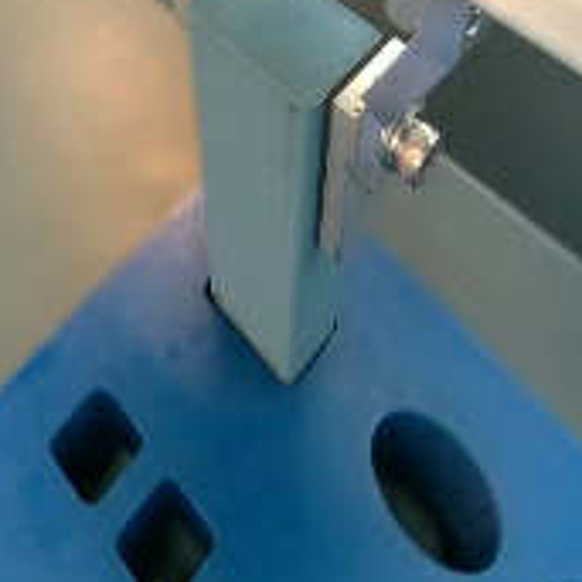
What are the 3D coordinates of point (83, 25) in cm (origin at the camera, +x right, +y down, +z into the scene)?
(-12.3, -11.8, 30.3)

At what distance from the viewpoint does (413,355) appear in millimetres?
190

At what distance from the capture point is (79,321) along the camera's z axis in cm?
17.9

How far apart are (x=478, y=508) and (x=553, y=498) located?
0.075ft

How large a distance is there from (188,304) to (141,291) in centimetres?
1.8

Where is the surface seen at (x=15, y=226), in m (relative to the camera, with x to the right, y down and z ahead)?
(-0.132, -0.023, 0.245)

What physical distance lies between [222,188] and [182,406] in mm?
62

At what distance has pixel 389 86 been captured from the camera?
0.102 metres

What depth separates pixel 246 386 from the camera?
0.178 m

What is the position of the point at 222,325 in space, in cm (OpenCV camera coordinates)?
(-2.4, 0.9, 18.5)

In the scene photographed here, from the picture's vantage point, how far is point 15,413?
0.537 feet

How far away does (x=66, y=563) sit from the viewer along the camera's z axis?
149mm

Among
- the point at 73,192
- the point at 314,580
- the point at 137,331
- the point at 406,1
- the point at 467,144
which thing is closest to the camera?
the point at 406,1

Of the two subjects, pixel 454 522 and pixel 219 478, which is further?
pixel 454 522

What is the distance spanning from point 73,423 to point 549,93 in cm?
23.6

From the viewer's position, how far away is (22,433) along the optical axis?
0.162 metres

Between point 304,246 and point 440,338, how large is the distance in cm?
8.3

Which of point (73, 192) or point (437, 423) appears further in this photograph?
point (73, 192)

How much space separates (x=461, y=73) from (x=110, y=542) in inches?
9.14

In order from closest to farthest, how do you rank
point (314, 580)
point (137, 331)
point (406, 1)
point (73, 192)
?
point (406, 1)
point (314, 580)
point (137, 331)
point (73, 192)

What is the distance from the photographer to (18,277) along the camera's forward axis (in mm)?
235

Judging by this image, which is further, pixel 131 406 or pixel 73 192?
pixel 73 192

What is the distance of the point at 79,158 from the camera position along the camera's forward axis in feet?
0.870
